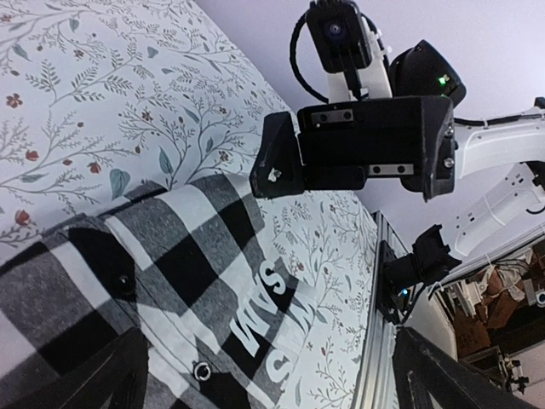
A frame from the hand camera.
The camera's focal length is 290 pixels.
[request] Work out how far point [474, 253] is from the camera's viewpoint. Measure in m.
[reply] 0.642m
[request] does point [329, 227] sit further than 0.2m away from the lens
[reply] Yes
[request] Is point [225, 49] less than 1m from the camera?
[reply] Yes
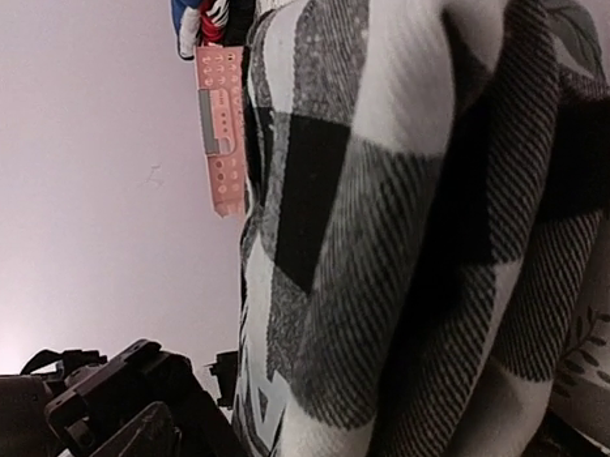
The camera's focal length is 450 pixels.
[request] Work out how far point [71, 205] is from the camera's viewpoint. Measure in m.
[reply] 0.778m
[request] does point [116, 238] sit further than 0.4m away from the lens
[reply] Yes
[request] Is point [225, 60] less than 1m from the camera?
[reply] Yes
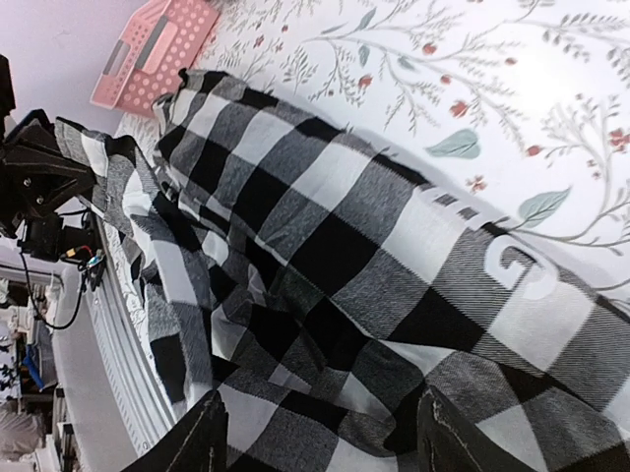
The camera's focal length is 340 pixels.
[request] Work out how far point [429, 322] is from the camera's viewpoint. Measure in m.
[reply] 0.146m
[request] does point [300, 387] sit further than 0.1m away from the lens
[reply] Yes
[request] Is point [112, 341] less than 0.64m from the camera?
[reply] Yes
